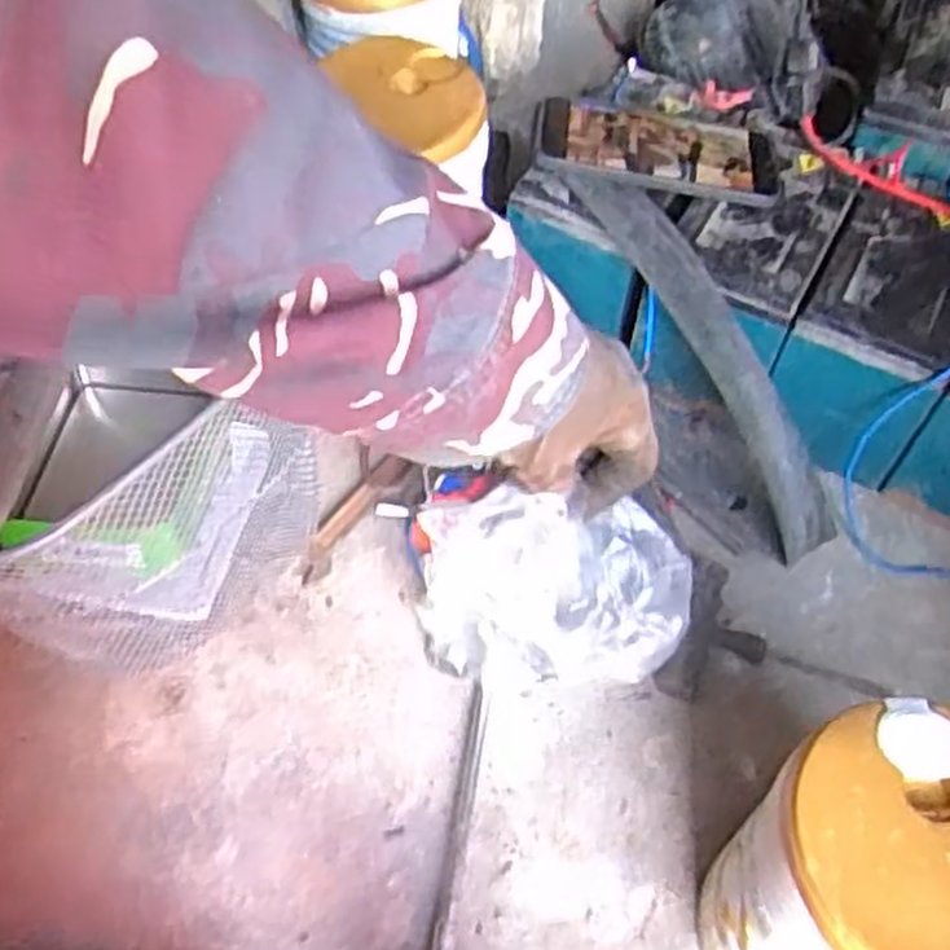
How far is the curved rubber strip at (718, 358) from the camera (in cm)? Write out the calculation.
Opposite edges: (567, 162), (826, 540)
Physical span ≈ 29.9 cm
Span in the image = sqrt((826 - 567)^2 + (540 - 162)^2) = 458 px
Focal length ≈ 990 px
Depth = focal length * physical span / span in the image = 990 * 29.9 / 458 = 64.6 cm
